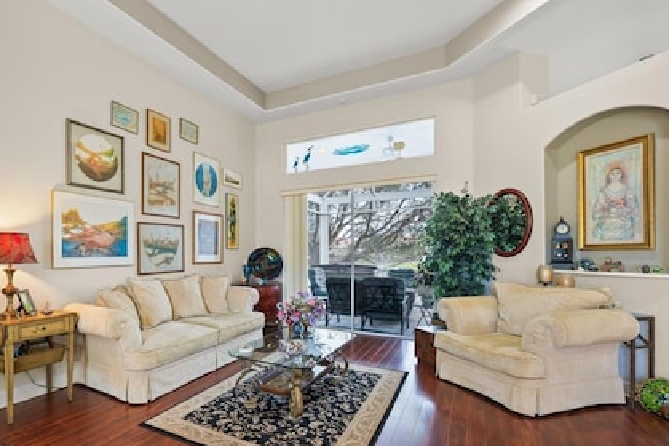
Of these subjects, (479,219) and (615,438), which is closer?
(615,438)

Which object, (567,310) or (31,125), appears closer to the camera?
(31,125)

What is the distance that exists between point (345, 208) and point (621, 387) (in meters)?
3.84

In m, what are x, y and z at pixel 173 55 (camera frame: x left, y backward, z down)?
(1.94, -4.03, -1.94)

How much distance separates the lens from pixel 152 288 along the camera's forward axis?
363 cm

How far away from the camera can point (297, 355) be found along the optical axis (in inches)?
116

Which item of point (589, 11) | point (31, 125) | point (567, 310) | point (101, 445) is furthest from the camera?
point (589, 11)

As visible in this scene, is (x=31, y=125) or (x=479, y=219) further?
(x=479, y=219)

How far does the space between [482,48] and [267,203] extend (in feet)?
11.9

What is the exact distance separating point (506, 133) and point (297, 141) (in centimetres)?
299

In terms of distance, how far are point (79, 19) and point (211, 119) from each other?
7.05ft

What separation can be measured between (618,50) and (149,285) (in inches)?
235

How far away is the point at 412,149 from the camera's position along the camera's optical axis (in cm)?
565

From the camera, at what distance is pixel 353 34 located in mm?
4615

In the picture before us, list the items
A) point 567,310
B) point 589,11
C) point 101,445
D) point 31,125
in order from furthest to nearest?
point 589,11
point 567,310
point 31,125
point 101,445

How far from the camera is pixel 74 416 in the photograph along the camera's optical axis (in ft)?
7.79

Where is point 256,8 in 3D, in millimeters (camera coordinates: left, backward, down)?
(913, -3938, -2275)

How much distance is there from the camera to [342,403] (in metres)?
2.97

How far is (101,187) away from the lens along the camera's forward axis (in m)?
3.44

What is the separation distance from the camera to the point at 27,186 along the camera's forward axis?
2.75 meters

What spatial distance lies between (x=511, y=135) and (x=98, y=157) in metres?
4.74

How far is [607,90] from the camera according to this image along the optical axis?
4093mm

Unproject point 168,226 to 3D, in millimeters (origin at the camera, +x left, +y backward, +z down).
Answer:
(2224, -4340, 49)
